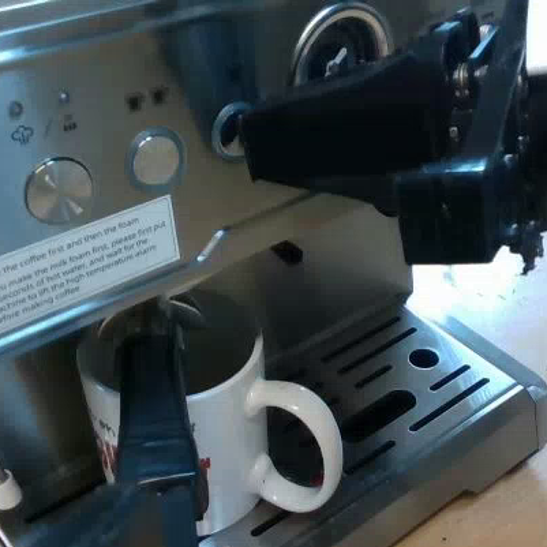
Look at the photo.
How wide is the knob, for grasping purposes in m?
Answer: It's about 0.018 metres across.
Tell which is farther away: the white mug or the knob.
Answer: The white mug is more distant.
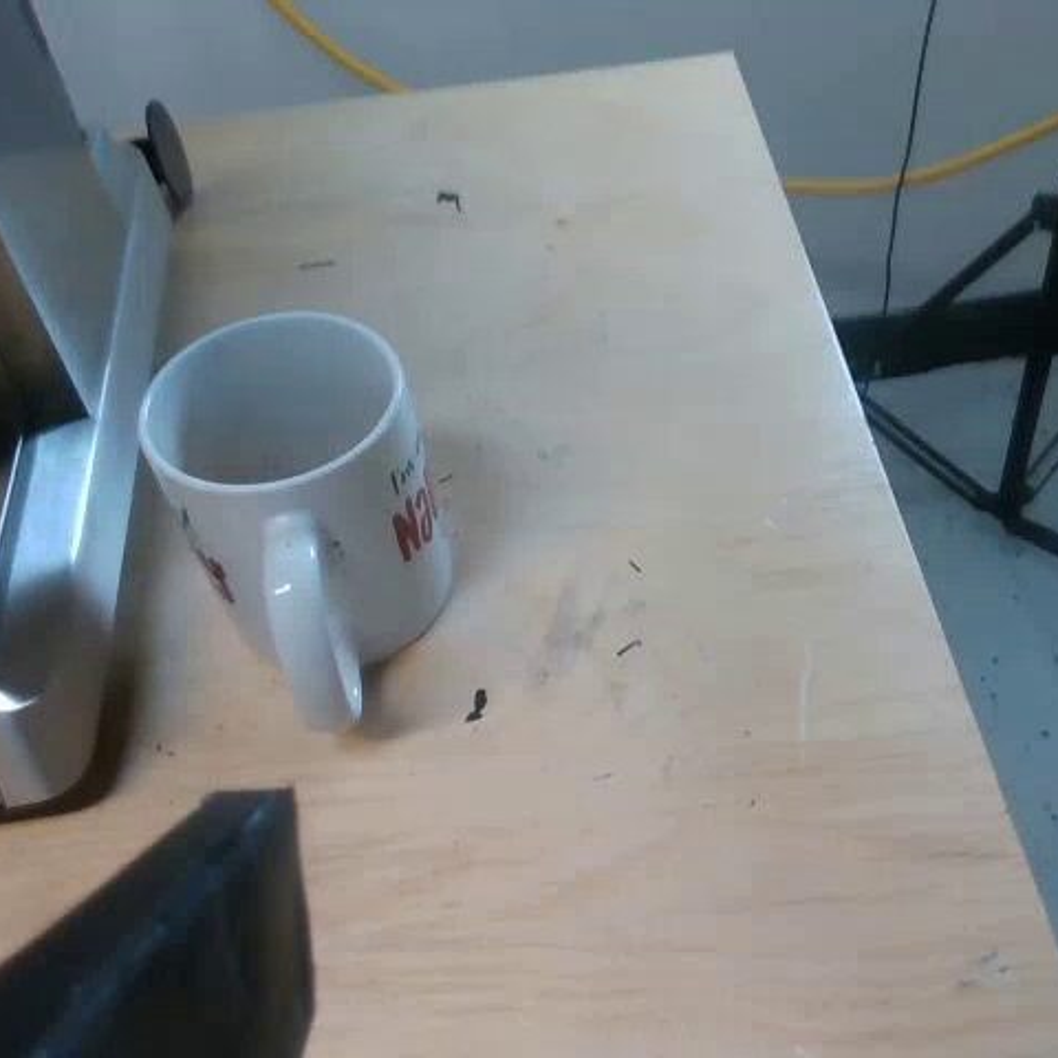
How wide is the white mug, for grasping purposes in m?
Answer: It's about 0.078 metres across.
